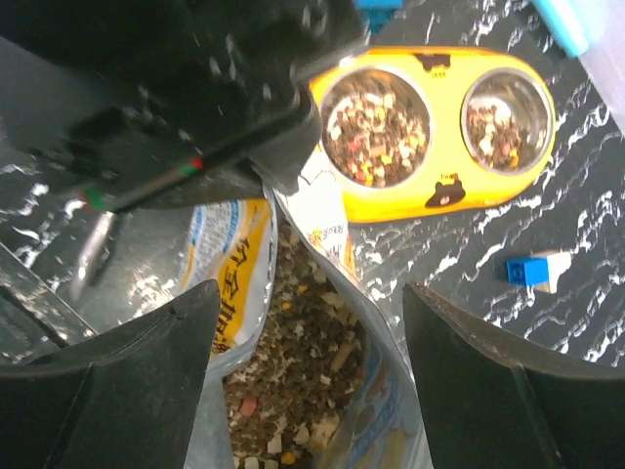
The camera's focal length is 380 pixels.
sideways offset the yellow double bowl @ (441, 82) vs gripper 0.150 meters to the right
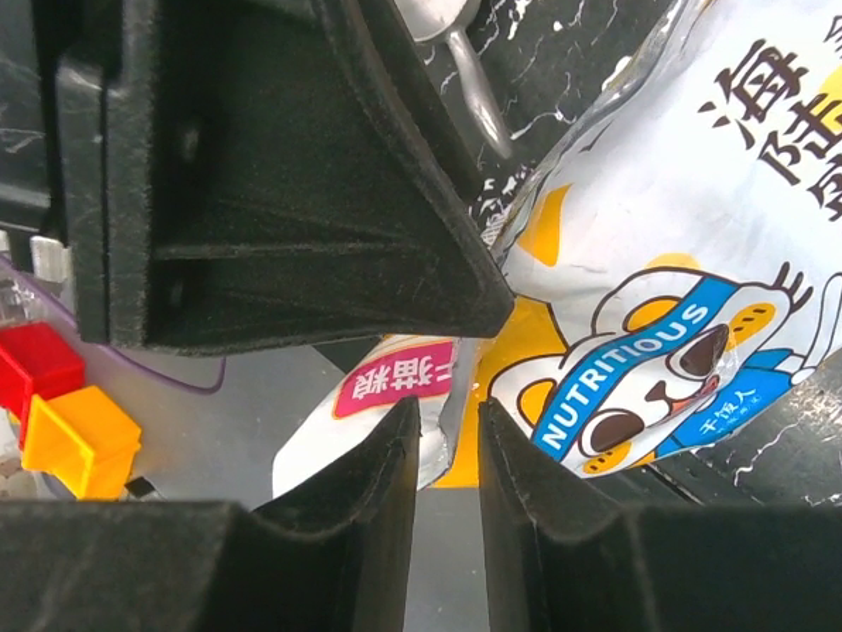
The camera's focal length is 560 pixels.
sideways offset the metal spoon vs gripper 0.012 meters to the left
